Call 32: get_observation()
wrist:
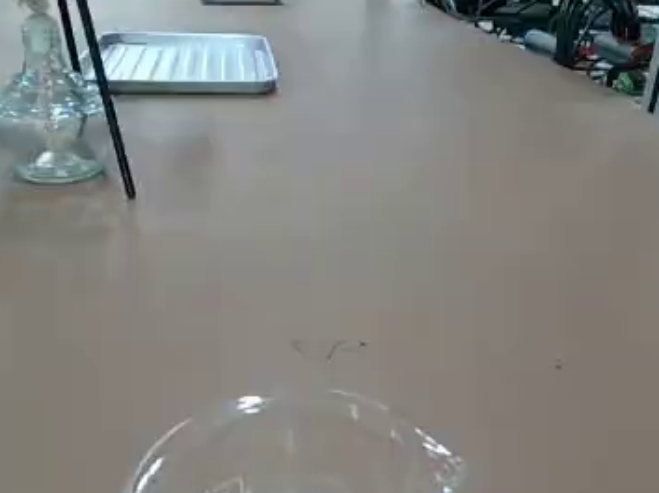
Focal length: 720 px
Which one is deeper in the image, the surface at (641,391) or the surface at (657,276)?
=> the surface at (657,276)
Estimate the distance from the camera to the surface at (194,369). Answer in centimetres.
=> 28.6 centimetres
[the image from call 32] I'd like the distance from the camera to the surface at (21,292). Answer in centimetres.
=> 33.6 centimetres
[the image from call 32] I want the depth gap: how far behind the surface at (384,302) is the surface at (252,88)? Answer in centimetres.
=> 35.0 centimetres
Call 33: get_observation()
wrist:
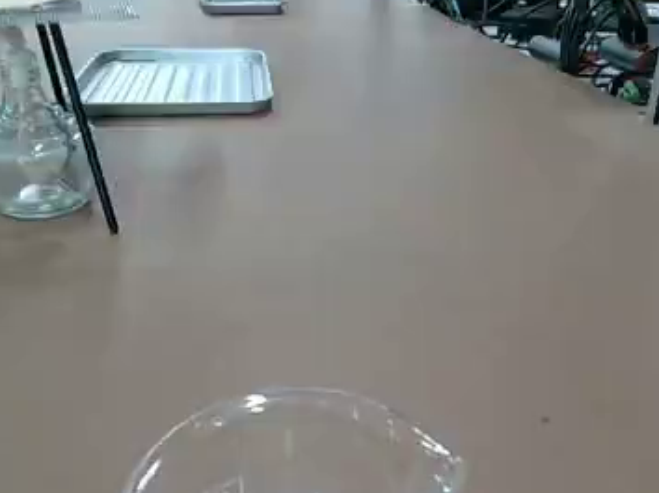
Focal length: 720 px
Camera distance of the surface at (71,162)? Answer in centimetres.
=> 46.4 centimetres
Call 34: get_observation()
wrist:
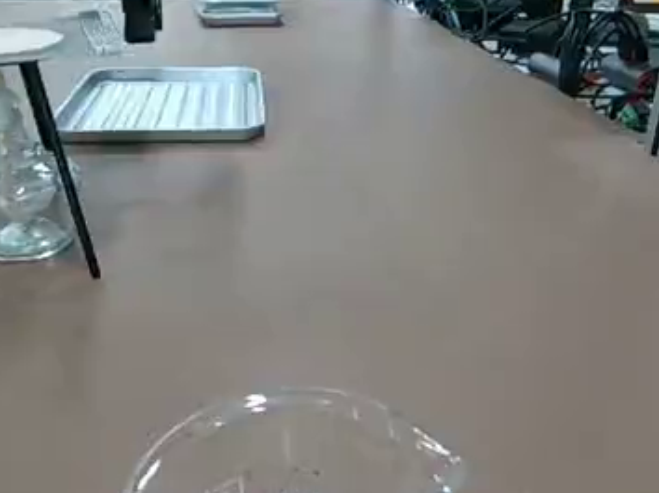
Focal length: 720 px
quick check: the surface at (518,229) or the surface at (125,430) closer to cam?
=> the surface at (125,430)
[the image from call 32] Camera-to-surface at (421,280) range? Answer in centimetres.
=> 36.3 centimetres
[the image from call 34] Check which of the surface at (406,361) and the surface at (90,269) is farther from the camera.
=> the surface at (90,269)
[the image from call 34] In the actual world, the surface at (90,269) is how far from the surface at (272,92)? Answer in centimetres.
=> 46.8 centimetres
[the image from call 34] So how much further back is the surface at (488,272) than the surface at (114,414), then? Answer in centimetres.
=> 12.9 centimetres
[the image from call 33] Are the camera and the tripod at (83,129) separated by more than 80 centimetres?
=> no
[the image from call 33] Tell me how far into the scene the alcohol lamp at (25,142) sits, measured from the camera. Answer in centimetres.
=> 43.9 centimetres
